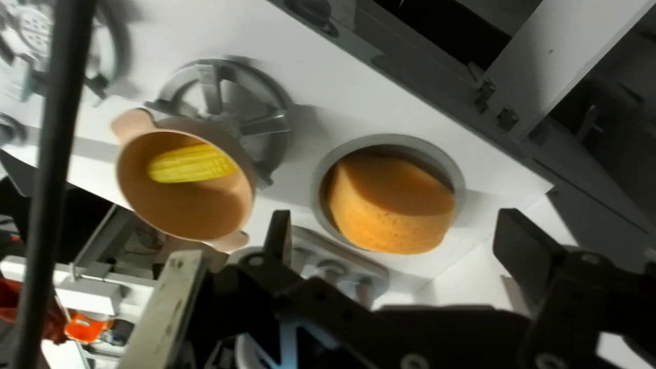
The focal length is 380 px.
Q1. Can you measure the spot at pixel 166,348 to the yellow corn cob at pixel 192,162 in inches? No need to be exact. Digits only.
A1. 10

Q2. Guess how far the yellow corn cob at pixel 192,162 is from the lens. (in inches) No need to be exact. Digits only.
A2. 13

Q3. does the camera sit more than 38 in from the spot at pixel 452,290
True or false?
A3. False.

